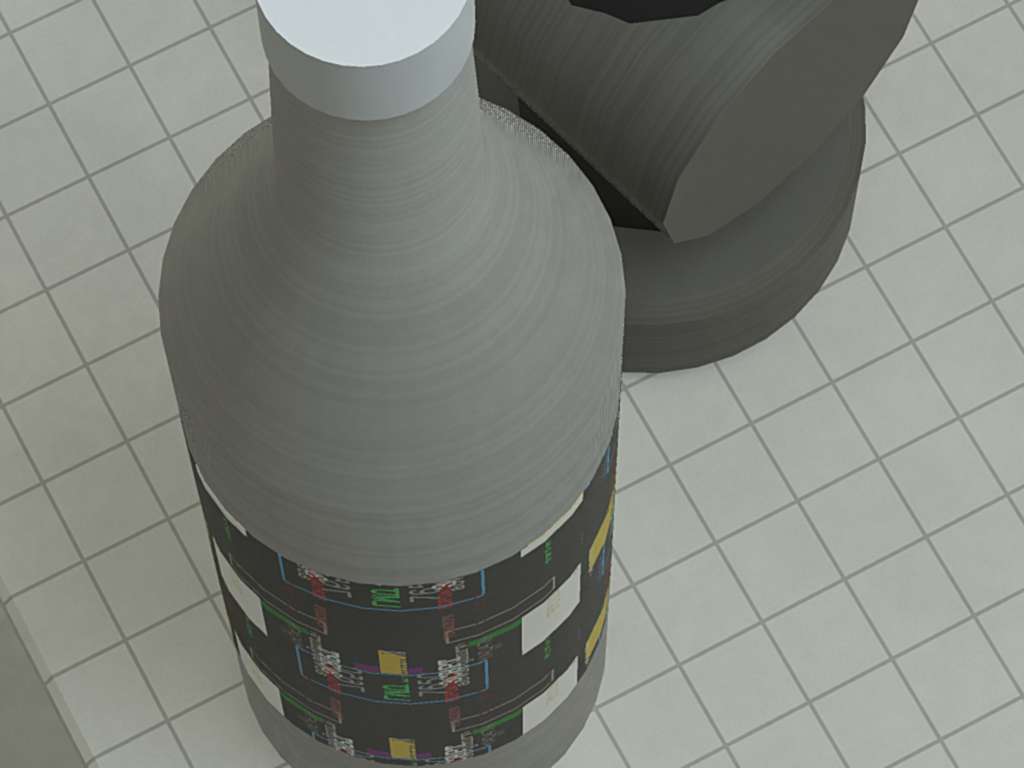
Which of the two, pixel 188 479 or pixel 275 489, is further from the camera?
pixel 188 479

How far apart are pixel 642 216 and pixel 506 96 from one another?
0.137 ft

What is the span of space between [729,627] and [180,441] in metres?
0.12

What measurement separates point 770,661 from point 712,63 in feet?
0.48

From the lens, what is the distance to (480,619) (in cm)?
68.4

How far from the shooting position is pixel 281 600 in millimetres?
687

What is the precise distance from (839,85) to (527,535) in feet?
0.49

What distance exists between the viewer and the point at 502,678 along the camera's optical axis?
0.72 metres

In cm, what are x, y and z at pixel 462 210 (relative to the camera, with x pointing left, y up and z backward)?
(0.7, 2.6, -58.5)

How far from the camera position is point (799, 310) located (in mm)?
834

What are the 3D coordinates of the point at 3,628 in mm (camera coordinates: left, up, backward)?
(229, -110, -1771)

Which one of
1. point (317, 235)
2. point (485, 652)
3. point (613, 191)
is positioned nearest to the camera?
point (317, 235)

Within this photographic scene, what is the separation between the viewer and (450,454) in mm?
618

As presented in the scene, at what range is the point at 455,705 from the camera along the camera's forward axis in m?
0.73

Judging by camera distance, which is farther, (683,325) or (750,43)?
(683,325)

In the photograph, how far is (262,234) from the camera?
0.60m

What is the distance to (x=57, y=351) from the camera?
837 mm
